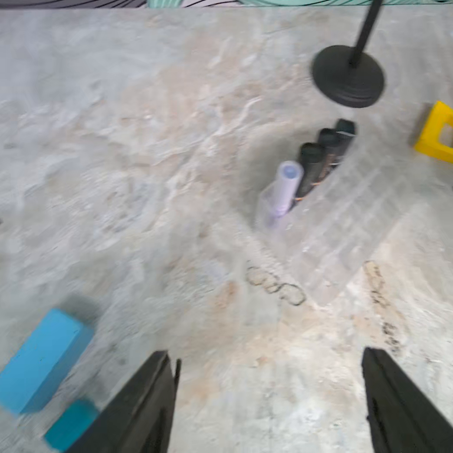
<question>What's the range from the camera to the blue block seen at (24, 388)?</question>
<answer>19.3 cm</answer>
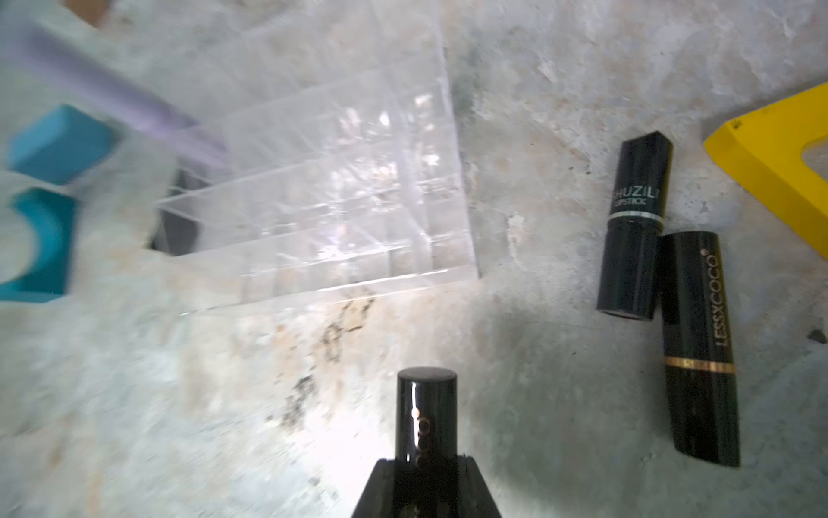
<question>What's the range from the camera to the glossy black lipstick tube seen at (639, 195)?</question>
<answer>11.1 cm</answer>
